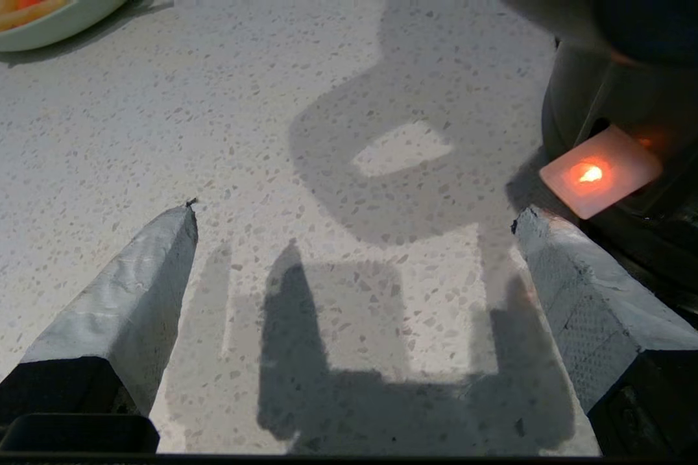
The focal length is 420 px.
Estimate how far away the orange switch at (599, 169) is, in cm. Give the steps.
Actual size: about 1.8 cm
Endpoints: (583, 142), (618, 200)
Apparent size = sqrt((618 - 583)^2 + (200 - 142)^2) = 68 px
Depth = focal length * actual size / apparent size = 420 * 1.8 / 68 = 11.1 cm
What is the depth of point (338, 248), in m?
0.173
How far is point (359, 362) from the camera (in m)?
0.151
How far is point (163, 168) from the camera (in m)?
0.218
